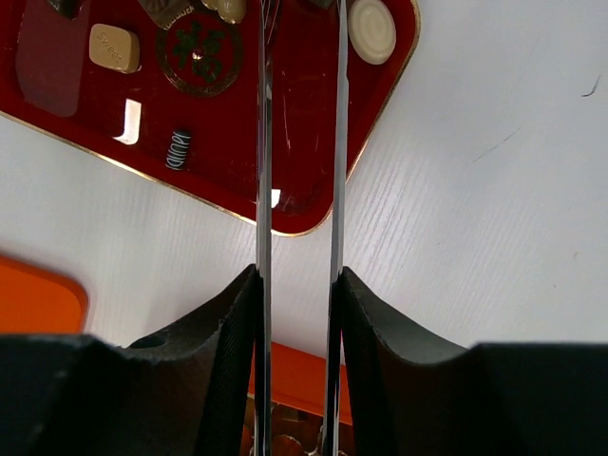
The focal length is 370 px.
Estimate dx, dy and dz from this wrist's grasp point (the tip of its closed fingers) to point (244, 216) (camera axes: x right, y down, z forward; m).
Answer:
(-0.038, -0.026, 0.101)

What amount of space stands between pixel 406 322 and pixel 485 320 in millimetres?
253

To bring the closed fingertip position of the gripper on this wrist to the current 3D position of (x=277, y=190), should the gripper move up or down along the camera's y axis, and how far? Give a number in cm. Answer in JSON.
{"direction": "up", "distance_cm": 4.4}

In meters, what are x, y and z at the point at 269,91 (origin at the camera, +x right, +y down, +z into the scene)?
(-0.023, -0.088, 0.240)

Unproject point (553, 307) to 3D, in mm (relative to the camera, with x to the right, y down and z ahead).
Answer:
(201, 65, 298)

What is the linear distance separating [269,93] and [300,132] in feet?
0.105

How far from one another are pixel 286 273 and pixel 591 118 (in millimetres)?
238

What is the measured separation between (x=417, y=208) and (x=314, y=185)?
77 millimetres

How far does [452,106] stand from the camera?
0.806 feet

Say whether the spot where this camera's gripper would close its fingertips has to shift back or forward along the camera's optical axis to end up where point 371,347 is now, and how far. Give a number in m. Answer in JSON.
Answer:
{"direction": "back", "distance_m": 0.078}

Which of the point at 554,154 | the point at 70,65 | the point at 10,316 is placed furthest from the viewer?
the point at 10,316

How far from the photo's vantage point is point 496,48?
0.768 ft

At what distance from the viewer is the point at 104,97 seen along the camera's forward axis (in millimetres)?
241

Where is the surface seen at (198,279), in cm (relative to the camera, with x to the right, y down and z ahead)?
(-8.3, 4.1, 28.8)

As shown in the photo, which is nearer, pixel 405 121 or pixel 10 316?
pixel 405 121

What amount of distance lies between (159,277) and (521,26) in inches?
11.94

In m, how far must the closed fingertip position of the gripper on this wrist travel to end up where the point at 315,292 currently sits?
0.147

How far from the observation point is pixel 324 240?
278mm

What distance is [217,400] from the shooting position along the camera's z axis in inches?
2.59

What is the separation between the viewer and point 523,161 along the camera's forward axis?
0.259m

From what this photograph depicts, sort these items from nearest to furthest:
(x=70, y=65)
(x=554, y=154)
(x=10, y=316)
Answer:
(x=70, y=65) < (x=554, y=154) < (x=10, y=316)

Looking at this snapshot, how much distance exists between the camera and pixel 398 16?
21.6cm

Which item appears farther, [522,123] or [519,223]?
[519,223]

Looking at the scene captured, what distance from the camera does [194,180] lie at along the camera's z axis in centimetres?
25.4

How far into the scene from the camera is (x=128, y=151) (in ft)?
0.814

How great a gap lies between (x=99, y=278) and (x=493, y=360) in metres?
0.311
